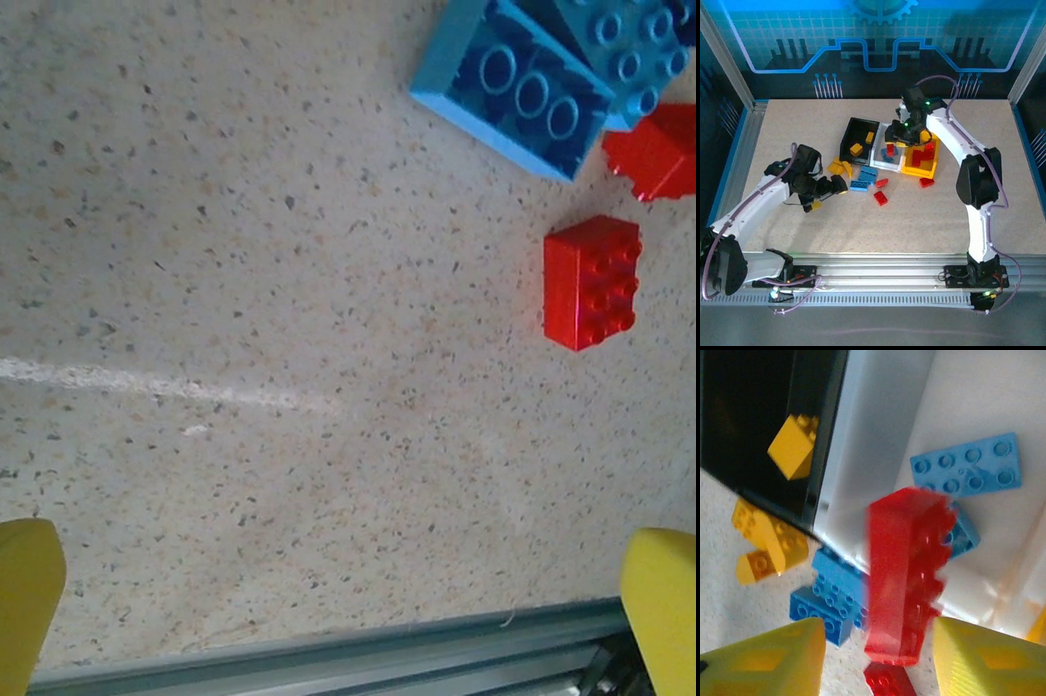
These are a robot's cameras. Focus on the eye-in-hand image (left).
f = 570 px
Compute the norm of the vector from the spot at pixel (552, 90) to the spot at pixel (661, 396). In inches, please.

Approximately 8.2 inches.

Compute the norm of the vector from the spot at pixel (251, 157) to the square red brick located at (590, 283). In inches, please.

Approximately 5.6 inches.

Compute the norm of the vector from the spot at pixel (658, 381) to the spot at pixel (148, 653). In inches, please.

Approximately 11.3 inches.

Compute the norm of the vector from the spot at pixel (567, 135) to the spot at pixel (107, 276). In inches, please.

Approximately 6.0 inches.

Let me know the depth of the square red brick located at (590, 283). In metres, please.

Approximately 0.226 metres.

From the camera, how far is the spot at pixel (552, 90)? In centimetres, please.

Approximately 18.0 centimetres.

